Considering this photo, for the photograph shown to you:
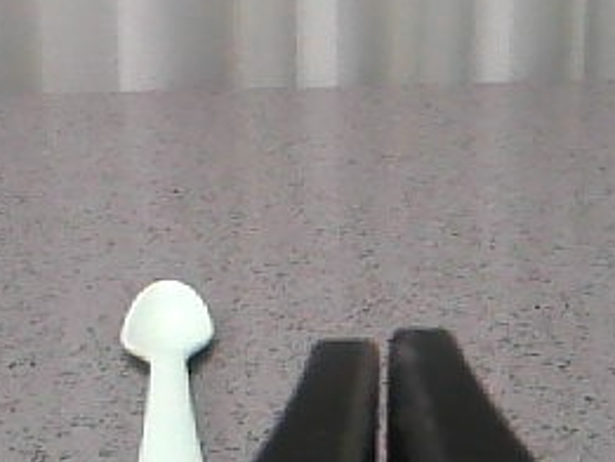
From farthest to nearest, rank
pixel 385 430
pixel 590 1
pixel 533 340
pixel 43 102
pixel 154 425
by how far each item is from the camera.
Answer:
pixel 590 1 > pixel 43 102 > pixel 533 340 > pixel 154 425 > pixel 385 430

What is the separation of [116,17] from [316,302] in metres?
0.36

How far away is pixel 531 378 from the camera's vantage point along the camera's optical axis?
16.13 inches

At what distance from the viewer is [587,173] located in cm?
60.5

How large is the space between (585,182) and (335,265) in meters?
0.17

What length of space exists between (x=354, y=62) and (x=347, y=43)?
0.049 feet

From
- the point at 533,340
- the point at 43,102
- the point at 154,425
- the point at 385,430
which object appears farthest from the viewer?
the point at 43,102

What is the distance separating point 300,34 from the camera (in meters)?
0.78

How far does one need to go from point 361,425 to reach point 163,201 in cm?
48.4

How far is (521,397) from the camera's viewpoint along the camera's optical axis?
1.305 feet

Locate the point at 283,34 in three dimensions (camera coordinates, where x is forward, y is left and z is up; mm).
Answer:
(796, 16, 135)

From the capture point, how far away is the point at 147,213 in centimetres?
56.2

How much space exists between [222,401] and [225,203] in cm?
18.7

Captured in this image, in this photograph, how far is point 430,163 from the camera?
0.63 m

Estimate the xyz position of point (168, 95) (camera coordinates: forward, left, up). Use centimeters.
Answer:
(75.4, 9.0, 8.7)

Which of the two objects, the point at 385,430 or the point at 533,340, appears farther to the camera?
the point at 533,340

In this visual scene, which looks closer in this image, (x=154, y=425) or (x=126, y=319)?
(x=154, y=425)

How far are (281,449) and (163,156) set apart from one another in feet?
1.81

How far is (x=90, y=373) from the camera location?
418 mm

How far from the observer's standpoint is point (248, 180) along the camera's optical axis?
60.5cm

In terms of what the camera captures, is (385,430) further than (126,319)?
No

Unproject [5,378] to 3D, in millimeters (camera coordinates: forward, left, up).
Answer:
(417, 103, -50)

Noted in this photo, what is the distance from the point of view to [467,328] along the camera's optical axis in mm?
444
